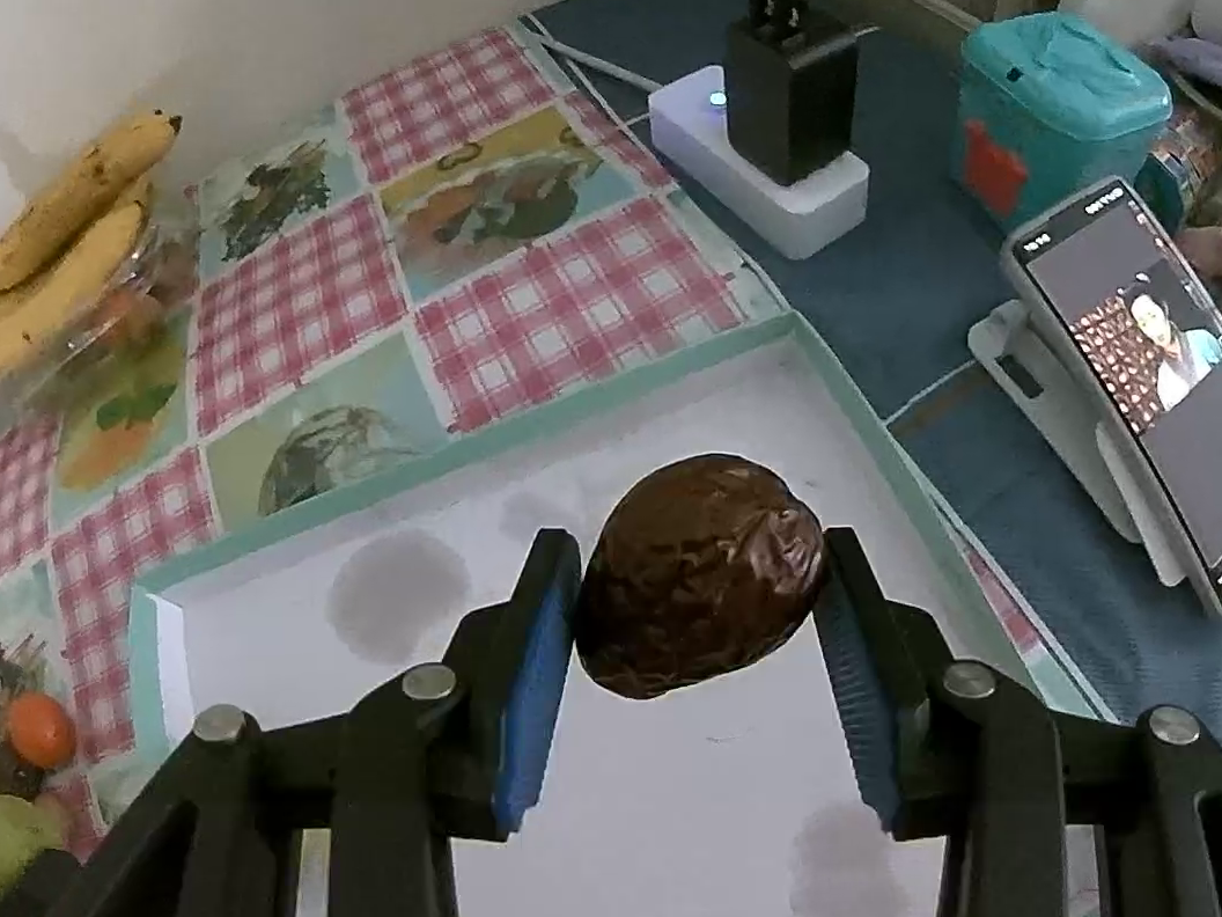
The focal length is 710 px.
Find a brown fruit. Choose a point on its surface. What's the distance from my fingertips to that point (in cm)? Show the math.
Where the fingertips would meet: pixel (694, 562), depth ≈ 12.9 cm
Brown fruit: pixel (707, 560), depth ≈ 9.7 cm
Ahead = object depth - fingertip depth = 9.7 - 12.9 = -3.2 cm
Right of the fingertips ≈ 0.2 cm
Down from the fingertips ≈ -0.9 cm
Distance = √(ahead² + right² + down²) = √((-3.2)² + 0.2² + (-0.9)²) = 3.3 cm
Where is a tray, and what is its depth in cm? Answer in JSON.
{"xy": [701, 900], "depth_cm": 17.0}
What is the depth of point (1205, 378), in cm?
20.9
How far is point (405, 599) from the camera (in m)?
0.234
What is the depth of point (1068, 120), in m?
0.231
